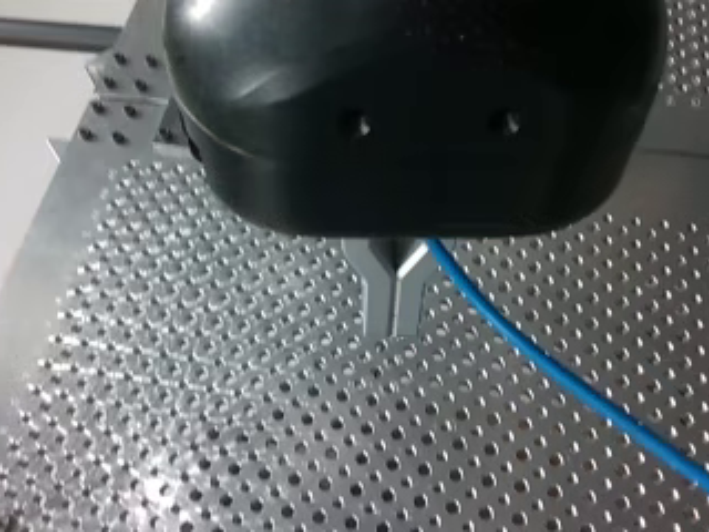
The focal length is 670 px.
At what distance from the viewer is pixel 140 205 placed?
1.768 feet

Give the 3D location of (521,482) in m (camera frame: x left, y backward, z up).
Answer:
(-0.105, -0.420, -0.135)

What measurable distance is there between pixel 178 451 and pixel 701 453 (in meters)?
0.332

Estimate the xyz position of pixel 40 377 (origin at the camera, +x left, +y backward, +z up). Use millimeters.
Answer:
(220, -467, -78)

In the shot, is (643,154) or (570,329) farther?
(643,154)

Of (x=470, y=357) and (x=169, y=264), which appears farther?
(x=169, y=264)

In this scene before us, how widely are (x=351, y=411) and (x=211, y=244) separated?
17.1cm

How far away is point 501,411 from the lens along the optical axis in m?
0.440

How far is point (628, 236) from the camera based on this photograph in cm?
50.1

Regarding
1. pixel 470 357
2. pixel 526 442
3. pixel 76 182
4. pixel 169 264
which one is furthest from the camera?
pixel 76 182

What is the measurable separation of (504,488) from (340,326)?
153mm

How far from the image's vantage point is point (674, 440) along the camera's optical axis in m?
0.427

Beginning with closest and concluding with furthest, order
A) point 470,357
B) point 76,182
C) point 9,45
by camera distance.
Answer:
point 470,357 < point 76,182 < point 9,45

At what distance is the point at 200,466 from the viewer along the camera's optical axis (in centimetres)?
43.2

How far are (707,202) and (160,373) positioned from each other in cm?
42.1

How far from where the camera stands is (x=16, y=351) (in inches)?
18.85

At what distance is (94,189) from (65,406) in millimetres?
184

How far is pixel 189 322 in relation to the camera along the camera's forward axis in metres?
0.485

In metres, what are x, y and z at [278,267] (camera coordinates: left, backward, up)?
(0.057, -0.503, -0.001)

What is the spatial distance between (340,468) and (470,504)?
84 millimetres

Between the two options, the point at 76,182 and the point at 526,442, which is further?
the point at 76,182

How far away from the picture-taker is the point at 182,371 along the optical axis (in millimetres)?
464

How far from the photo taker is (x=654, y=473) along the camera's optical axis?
418 millimetres
